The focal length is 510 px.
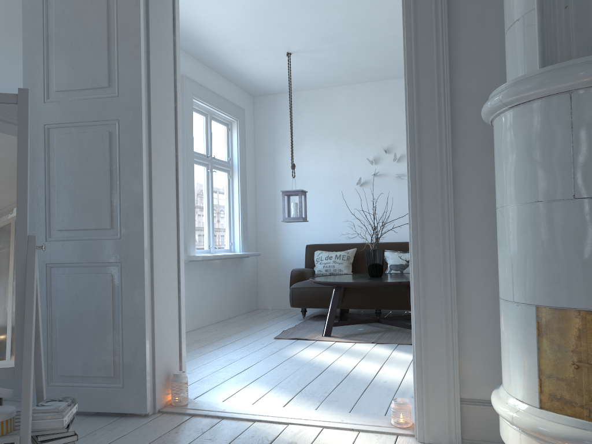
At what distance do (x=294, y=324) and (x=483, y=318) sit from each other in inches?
134

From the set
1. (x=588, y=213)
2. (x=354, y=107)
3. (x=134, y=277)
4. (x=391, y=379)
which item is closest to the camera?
(x=588, y=213)

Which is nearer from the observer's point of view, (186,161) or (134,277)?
(134,277)

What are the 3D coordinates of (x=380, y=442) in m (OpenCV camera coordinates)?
(0.35, 0.88, 2.14)

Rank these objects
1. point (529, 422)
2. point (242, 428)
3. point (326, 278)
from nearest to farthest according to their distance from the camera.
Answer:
point (529, 422) < point (242, 428) < point (326, 278)

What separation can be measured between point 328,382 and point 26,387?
1729 millimetres

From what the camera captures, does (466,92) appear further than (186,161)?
No

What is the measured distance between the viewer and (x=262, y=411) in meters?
2.53

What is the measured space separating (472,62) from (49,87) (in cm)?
208

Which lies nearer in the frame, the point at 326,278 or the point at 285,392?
the point at 285,392

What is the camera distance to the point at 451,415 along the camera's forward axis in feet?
6.86

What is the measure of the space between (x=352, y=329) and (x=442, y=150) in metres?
3.11

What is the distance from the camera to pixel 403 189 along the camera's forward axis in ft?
20.2

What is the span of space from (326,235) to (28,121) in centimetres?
466

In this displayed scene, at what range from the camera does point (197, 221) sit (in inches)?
215

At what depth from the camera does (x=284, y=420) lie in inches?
95.2

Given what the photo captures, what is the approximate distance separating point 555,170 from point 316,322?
405cm

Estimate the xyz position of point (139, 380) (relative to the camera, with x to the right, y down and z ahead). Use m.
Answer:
(-0.77, 0.74, 2.53)

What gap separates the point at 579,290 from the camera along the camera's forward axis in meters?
1.46

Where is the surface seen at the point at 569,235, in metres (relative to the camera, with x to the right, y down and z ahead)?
(0.79, 0.01, 1.48)

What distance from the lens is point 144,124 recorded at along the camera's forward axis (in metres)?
2.58

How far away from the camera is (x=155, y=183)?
104 inches

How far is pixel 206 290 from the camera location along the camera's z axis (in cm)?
545
